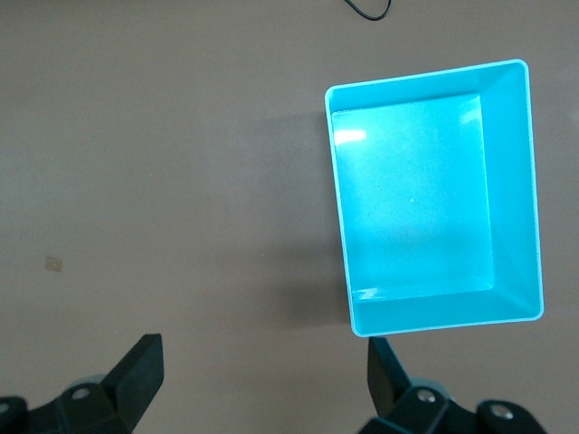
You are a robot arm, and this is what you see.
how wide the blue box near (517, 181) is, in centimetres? 25.4
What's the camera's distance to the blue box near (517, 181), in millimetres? 444
